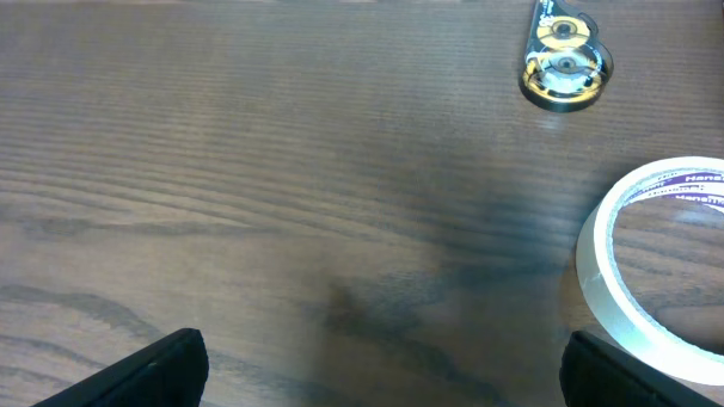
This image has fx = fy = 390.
If the gripper were directly over the white tape roll at (716, 183) but should be over the black-and-yellow correction tape dispenser at (570, 65), which way should it shift to correct the error, right or left?
(A) right
(B) left
=> (B) left
Suppose the white tape roll at (716, 183) and the black-and-yellow correction tape dispenser at (570, 65) trade spots. Would the white tape roll at (716, 183) then be the one farther right in the image?
(A) no
(B) yes
=> (A) no
Which of the white tape roll at (716, 183) or the black-and-yellow correction tape dispenser at (570, 65) would a wiper moving upward from the image's bottom border reach sooner?
(A) the black-and-yellow correction tape dispenser
(B) the white tape roll
=> (B) the white tape roll
